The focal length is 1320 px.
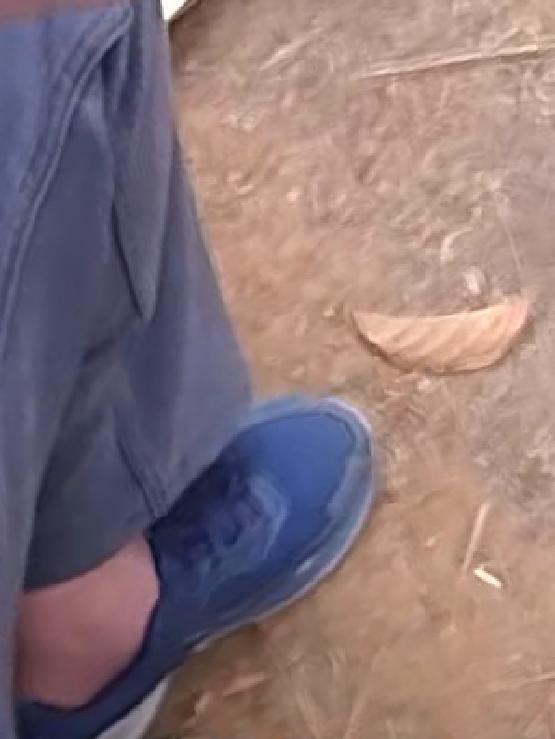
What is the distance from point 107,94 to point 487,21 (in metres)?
0.47

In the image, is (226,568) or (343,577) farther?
(343,577)

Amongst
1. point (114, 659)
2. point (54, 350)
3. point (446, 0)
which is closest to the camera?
point (54, 350)

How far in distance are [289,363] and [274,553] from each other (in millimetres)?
144

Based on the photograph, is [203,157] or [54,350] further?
[203,157]

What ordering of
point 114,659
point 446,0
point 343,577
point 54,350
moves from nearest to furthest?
1. point 54,350
2. point 114,659
3. point 343,577
4. point 446,0

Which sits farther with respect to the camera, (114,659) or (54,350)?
(114,659)

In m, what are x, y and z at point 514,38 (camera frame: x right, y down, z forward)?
(0.156, -0.216, 0.891)

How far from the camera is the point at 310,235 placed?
0.87 metres

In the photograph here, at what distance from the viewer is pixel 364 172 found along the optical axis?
881 millimetres

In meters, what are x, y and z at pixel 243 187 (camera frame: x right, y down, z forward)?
(-0.023, -0.118, 0.878)

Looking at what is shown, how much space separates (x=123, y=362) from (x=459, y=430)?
286mm

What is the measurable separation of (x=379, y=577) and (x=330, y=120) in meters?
0.31

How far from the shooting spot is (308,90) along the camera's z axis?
0.90 metres

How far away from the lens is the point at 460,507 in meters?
0.82

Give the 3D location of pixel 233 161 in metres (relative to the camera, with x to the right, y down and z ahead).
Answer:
(-0.029, -0.136, 0.884)

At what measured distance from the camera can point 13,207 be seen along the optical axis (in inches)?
19.12

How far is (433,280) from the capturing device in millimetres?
855

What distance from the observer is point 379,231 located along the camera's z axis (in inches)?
34.16

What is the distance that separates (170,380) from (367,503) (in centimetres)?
19.9

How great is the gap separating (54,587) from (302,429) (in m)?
0.19

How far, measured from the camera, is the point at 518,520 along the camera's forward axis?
81.5 centimetres

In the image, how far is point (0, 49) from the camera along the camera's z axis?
461 mm
